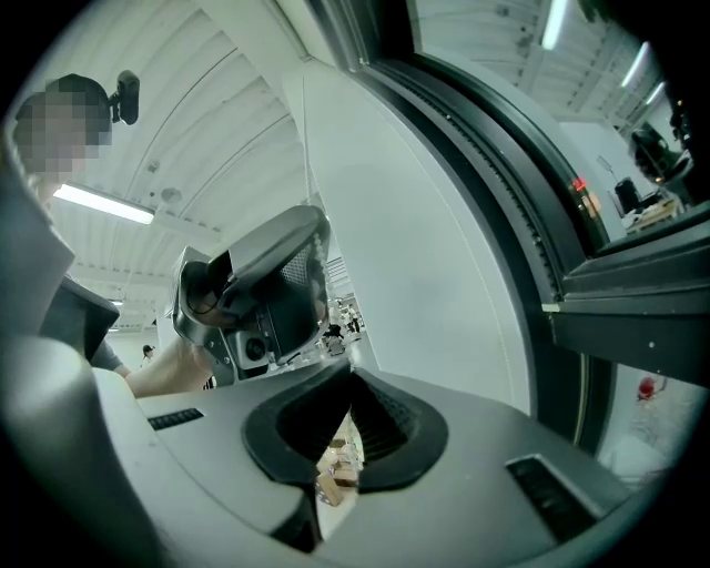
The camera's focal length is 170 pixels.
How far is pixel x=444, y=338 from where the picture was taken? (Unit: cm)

~22.5 centimetres

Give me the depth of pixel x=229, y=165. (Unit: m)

~1.191 metres

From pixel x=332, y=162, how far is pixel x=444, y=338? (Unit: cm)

~41.2 centimetres

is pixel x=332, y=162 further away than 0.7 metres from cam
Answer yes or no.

no

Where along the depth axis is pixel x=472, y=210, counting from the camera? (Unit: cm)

~22.2 centimetres

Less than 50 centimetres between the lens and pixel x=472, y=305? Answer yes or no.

yes

